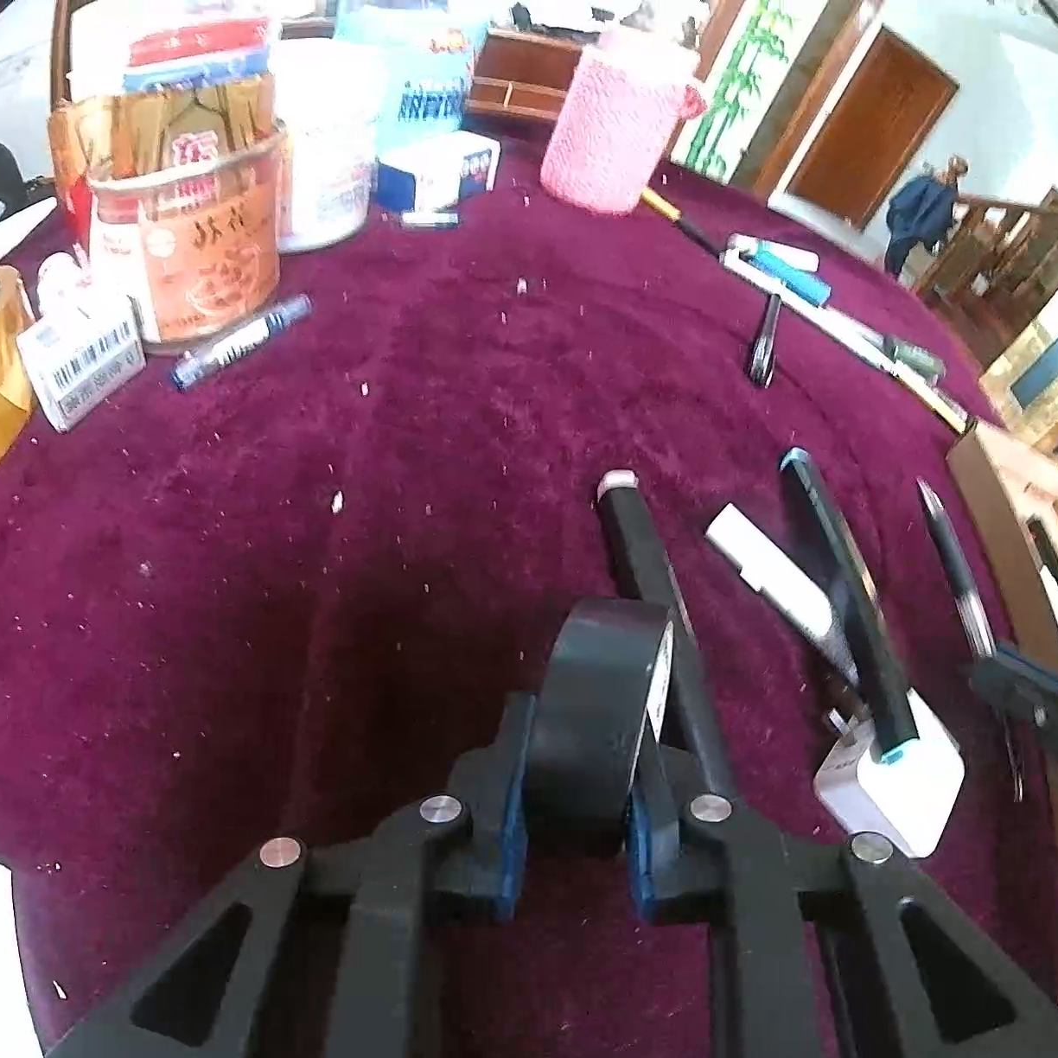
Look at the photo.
Q: the black tape roll at pixel (606, 685), width
A: 19mm
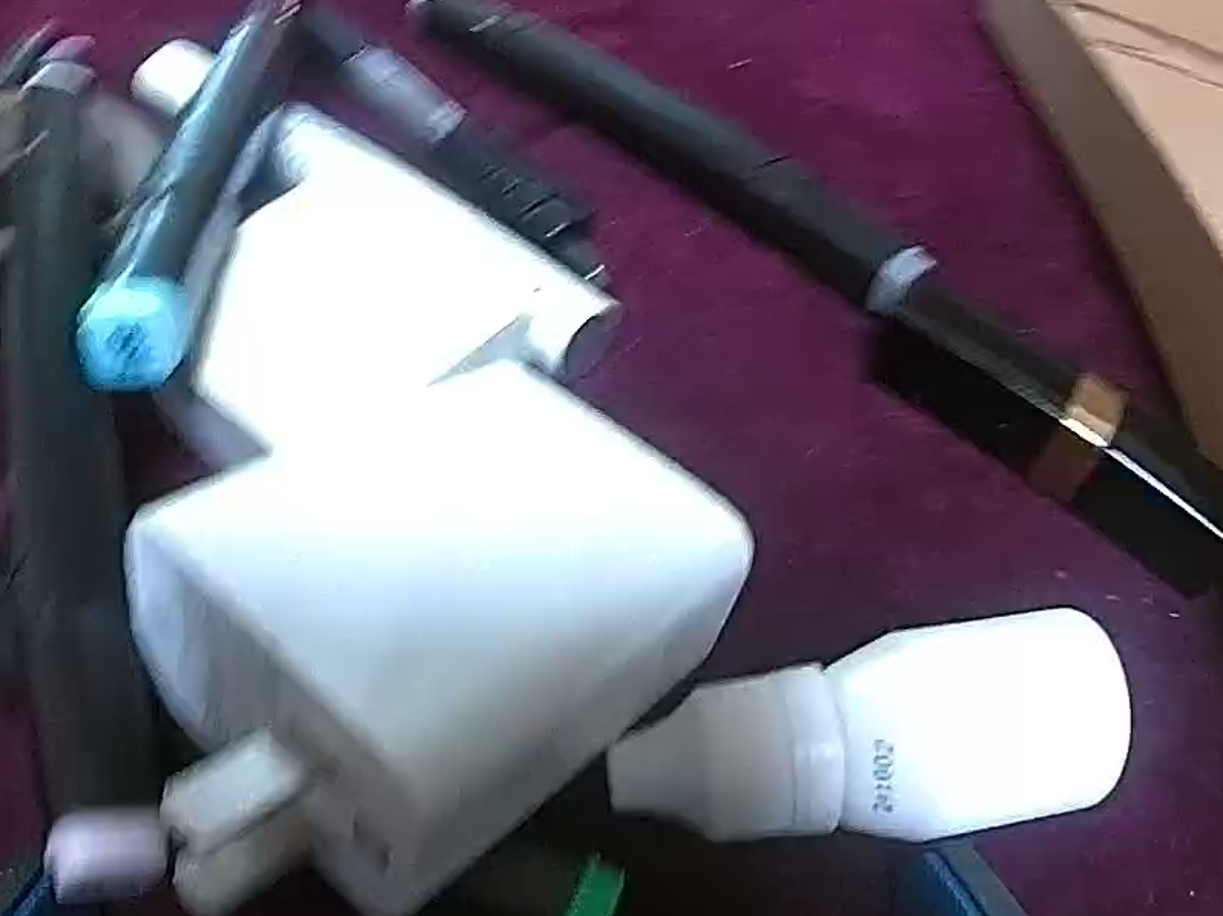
Q: the white adapter at pixel (418, 611), width
A: 57mm
